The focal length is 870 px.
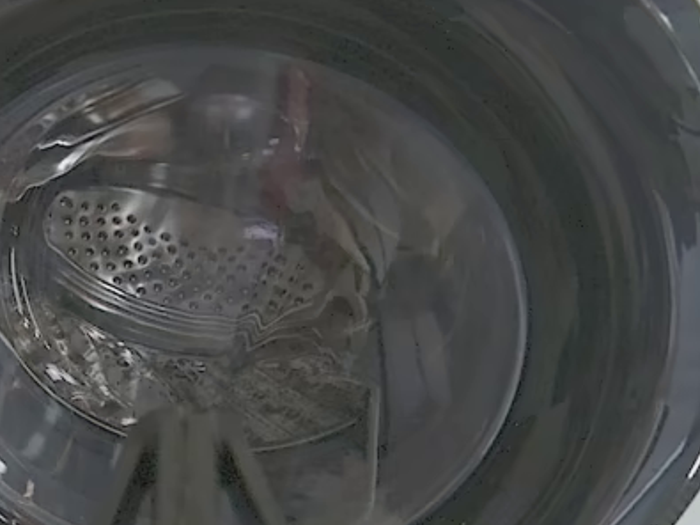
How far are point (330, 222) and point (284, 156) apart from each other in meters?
0.04

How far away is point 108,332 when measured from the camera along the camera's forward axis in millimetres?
450

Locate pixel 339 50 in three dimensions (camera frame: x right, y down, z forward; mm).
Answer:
(-6, -85, 367)

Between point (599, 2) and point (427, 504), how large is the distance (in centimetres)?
26.9

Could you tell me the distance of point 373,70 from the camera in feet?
1.22

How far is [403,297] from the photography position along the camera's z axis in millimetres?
434

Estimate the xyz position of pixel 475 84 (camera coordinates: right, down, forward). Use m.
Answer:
(0.048, -0.070, 0.372)

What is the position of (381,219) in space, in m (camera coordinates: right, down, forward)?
(0.013, -0.019, 0.410)

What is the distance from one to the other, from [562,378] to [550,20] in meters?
0.17

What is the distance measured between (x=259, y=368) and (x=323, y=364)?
34mm

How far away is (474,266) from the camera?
417 mm

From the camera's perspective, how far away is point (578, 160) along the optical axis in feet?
1.27

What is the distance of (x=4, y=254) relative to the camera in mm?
411

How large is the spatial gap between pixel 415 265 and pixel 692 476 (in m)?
0.17

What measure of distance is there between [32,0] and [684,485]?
0.37 meters

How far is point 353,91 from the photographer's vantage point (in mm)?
379

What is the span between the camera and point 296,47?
368mm

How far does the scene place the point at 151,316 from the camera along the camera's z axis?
17.68 inches
